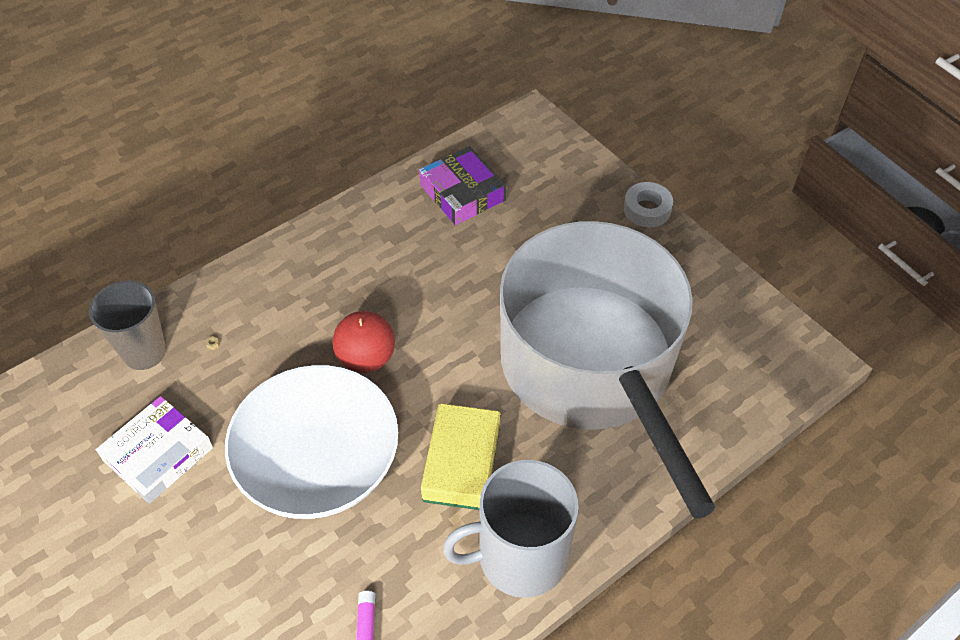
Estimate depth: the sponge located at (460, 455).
About 39.6 in.

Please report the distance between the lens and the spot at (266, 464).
About 40.4 in.

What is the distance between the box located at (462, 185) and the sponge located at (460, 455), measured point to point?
Around 15.0 in, point to point.

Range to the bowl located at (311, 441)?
The bowl located at (311, 441) sits about 41.2 in away.

